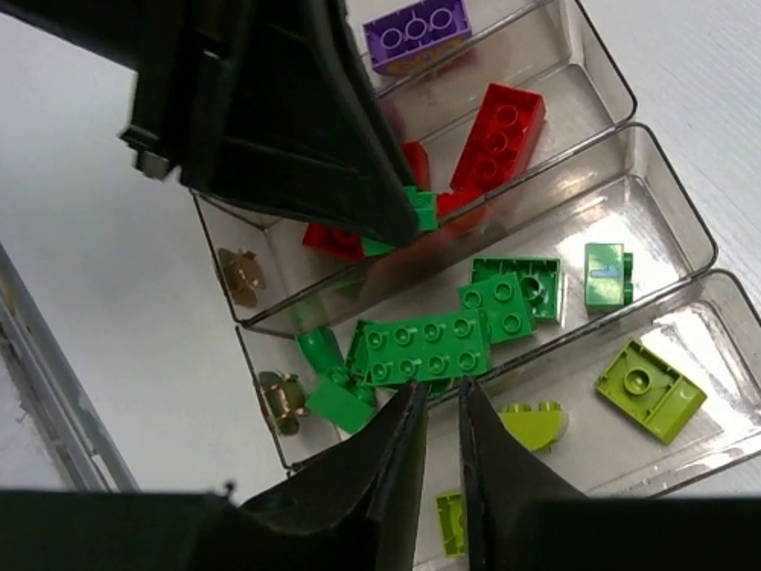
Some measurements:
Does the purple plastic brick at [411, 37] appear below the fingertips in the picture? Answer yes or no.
No
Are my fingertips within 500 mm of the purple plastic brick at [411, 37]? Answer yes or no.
Yes
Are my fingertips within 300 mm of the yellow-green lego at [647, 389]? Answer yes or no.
Yes
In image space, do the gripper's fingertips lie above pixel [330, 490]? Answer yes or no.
Yes
